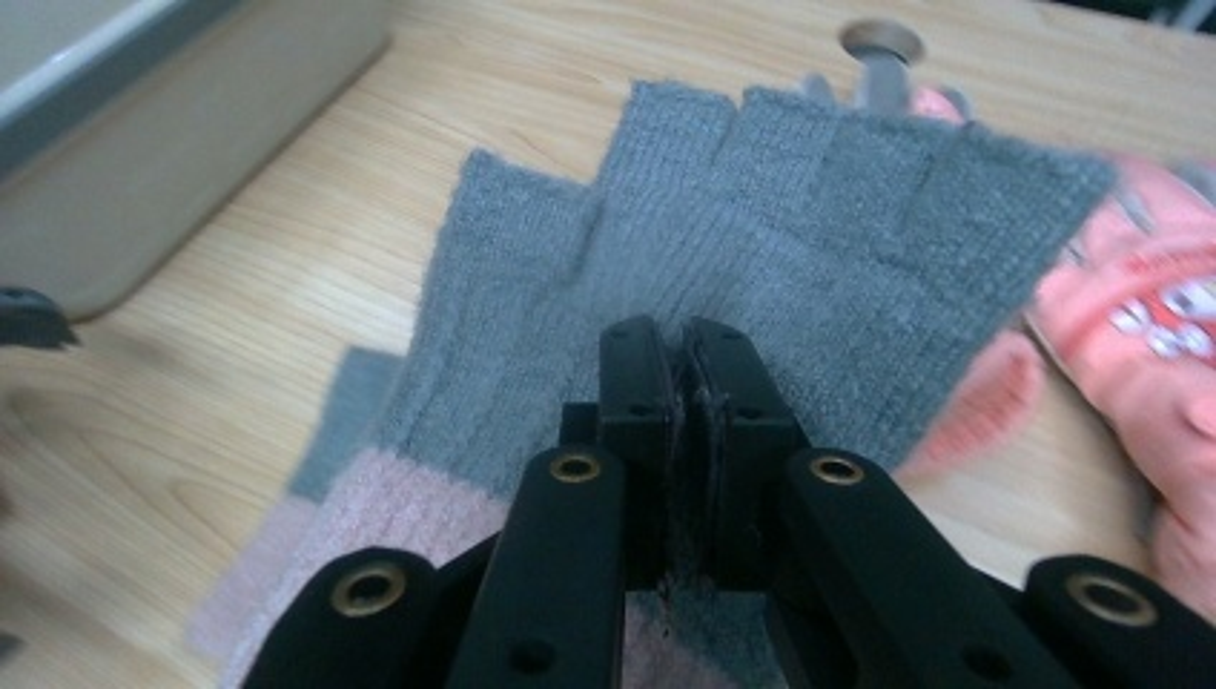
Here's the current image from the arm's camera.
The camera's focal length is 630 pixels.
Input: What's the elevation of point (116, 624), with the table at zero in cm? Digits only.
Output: 0
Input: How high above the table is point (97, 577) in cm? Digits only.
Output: 0
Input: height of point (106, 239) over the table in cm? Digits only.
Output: 3
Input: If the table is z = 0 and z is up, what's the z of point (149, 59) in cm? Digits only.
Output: 8
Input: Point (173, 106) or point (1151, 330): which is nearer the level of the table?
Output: point (1151, 330)
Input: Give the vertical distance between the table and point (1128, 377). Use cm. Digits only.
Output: 3
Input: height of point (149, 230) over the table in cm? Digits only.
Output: 2
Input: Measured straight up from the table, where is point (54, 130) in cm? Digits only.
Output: 8
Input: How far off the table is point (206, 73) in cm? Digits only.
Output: 6
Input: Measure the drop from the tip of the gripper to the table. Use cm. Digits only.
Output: 13
